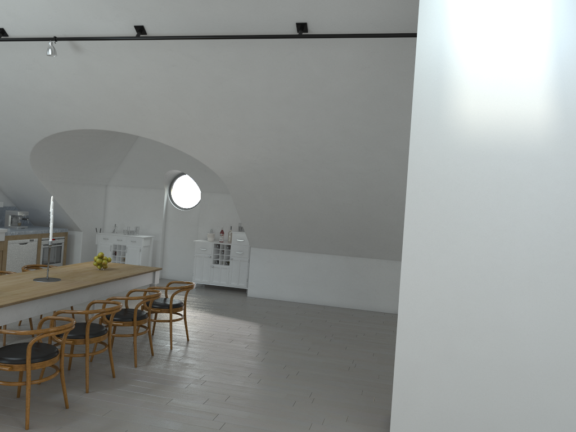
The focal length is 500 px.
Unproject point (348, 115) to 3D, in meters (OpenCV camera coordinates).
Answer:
(0.74, -1.05, 6.13)

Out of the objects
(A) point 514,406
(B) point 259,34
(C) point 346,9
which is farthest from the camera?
(B) point 259,34

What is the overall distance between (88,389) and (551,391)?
12.0 ft

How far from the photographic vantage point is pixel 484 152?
3487mm

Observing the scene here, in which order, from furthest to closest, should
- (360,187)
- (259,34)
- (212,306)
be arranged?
1. (212,306)
2. (360,187)
3. (259,34)

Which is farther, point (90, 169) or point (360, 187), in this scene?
point (90, 169)

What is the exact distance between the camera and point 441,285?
3.53m

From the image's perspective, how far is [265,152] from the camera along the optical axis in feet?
22.9

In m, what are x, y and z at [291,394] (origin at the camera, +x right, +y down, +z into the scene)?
(0.03, 1.79, 4.63)

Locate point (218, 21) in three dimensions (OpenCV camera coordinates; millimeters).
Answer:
(-753, -1950, 5403)

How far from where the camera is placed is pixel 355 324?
7552 millimetres

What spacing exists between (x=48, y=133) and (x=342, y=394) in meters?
5.83

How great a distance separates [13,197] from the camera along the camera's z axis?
9460 mm

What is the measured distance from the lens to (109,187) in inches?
422

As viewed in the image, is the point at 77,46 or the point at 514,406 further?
the point at 77,46

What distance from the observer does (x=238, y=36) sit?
533 cm

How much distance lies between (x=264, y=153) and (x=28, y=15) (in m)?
3.32

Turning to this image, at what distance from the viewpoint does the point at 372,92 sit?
18.9ft

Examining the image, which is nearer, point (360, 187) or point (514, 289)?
point (514, 289)

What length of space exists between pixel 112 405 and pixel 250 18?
3.95 metres

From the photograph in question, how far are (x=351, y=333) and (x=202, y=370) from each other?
263 cm

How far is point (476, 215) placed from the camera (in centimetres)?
349

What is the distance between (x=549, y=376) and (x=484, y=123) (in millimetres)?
1771
